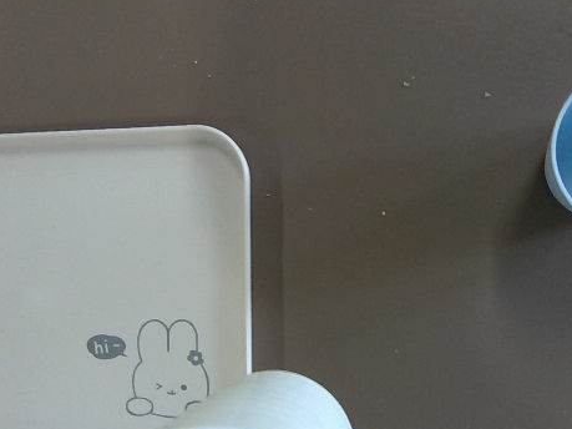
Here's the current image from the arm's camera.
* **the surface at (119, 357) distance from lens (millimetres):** 380
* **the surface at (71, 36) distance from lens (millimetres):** 398
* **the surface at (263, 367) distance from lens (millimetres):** 355
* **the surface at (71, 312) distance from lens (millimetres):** 391
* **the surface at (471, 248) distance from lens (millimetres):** 323
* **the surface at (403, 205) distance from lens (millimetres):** 335
